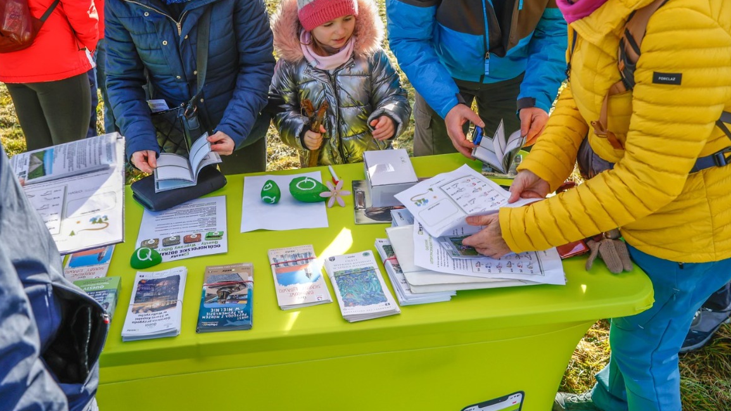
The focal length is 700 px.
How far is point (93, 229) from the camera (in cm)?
160.1
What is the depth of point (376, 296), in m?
1.39
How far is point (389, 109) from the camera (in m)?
2.04
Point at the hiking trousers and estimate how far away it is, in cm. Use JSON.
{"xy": [52, 110], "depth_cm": 255.1}
